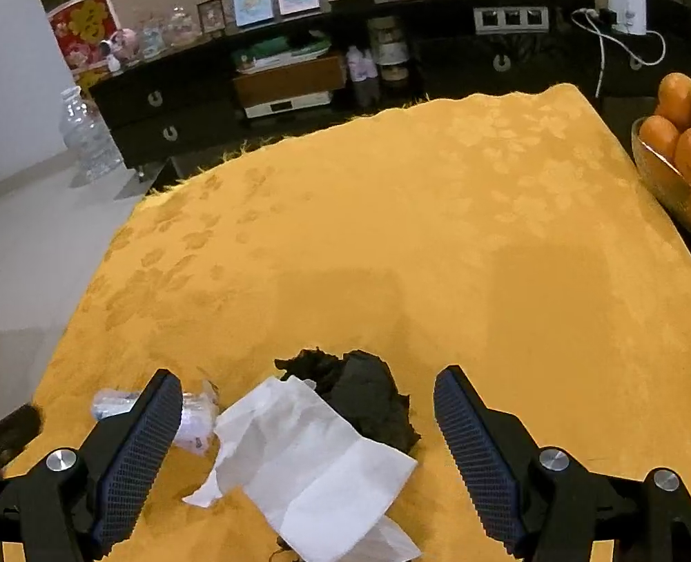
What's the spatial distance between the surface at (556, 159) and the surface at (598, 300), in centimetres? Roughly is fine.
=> Around 20 centimetres.
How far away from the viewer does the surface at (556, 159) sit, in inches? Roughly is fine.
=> About 16 inches.
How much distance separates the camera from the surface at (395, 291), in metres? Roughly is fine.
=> 0.33 metres.
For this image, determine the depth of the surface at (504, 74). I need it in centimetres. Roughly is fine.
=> Close to 109 centimetres.
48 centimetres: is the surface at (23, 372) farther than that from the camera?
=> Yep
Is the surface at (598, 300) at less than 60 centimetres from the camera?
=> Yep
